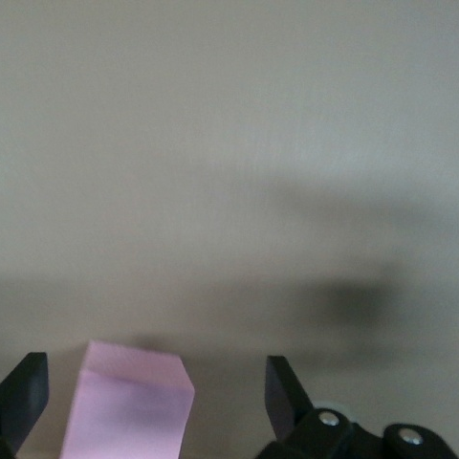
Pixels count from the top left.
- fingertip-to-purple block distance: 3.8 cm.
